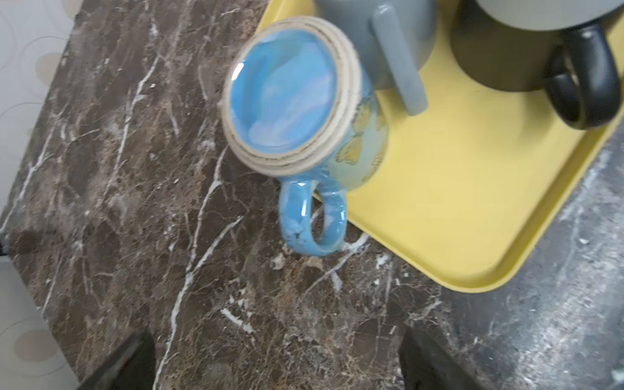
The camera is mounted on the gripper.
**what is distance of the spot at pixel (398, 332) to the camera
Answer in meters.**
0.249 meters

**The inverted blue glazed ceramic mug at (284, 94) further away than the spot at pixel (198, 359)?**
no

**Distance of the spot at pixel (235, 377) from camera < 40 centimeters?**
yes

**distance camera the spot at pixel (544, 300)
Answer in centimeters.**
21.9 centimeters

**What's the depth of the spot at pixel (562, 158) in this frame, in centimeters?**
21.4 centimeters

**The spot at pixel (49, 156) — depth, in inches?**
17.0 inches

